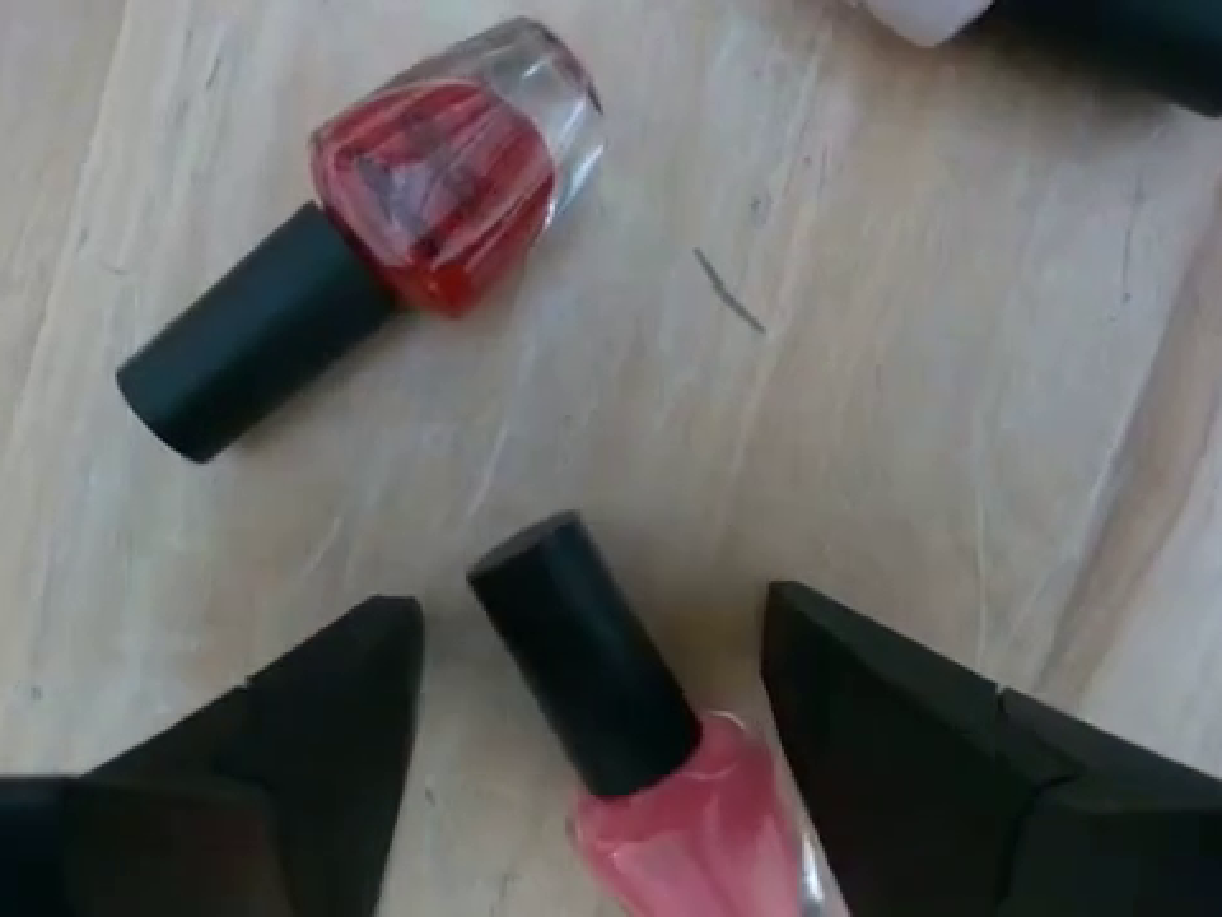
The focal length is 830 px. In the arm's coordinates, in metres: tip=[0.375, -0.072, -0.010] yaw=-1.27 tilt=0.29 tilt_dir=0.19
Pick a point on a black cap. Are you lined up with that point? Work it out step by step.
Black cap: pixel (581, 648)
Where the gripper would land: (589, 610)
Offset right in the picture: about -0.003 m
Offset up in the picture: about -0.001 m
Picture right, in the arm's axes = (cos(yaw), sin(yaw)) = (cos(-1.27), sin(-1.27)) = (0.296, -0.955)
Picture up, in the arm's axes = (-sin(yaw), cos(yaw)) = (0.955, 0.296)
Move = offset right * picture right + offset up * picture up = -0.003 * (0.296, -0.955) + (-0.001) * (0.955, 0.296) = (-0.002, 0.003) m
Target = tip + move = (0.375, -0.072) + (-0.002, 0.003) = (0.373, -0.069) m
Distance to move = sqrt((-0.002)^2 + 0.003^2) = 0.004 m
Lined up (within 0.02 m)? 0.004 < 0.02, so yes
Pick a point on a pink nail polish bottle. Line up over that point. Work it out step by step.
Pink nail polish bottle: pixel (686, 829)
Where the gripper would land: (589, 610)
Offset right in the picture: about 0.010 m
Offset up in the picture: about -0.023 m
Picture right, in the arm's axes = (cos(yaw), sin(yaw)) = (cos(-1.27), sin(-1.27)) = (0.296, -0.955)
Picture up, in the arm's axes = (-sin(yaw), cos(yaw)) = (0.955, 0.296)
Move = offset right * picture right + offset up * picture up = 0.010 * (0.296, -0.955) + (-0.023) * (0.955, 0.296) = (-0.019, -0.016) m
Target = tip + move = (0.375, -0.072) + (-0.019, -0.016) = (0.356, -0.088) m
Distance to move = sqrt((-0.019)^2 + (-0.016)^2) = 0.025 m
Lined up already (within 0.02 m)? 0.025 >= 0.02, so no
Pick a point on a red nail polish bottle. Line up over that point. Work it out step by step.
Red nail polish bottle: pixel (418, 205)
Where the gripper would land: (589, 610)
Offset right in the picture: about -0.020 m
Offset up in the picture: about 0.049 m
Picture right, in the arm's axes = (cos(yaw), sin(yaw)) = (cos(-1.27), sin(-1.27)) = (0.296, -0.955)
Picture up, in the arm's axes = (-sin(yaw), cos(yaw)) = (0.955, 0.296)
Move = offset right * picture right + offset up * picture up = -0.020 * (0.296, -0.955) + 0.049 * (0.955, 0.296) = (0.041, 0.034) m
Target = tip + move = (0.375, -0.072) + (0.041, 0.034) = (0.416, -0.038) m
Distance to move = sqrt(0.041^2 + 0.034^2) = 0.053 m
Lined up already (within 0.02 m)? 0.053 >= 0.02, so no
